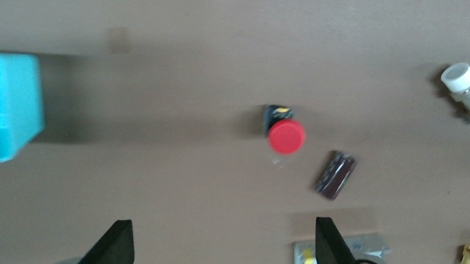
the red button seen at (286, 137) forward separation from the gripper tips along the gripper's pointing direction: 16 centimetres.
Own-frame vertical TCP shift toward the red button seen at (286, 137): Up.
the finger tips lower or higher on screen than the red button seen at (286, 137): Lower.
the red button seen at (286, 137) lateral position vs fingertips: 5 centimetres right.
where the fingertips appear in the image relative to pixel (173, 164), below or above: Below.
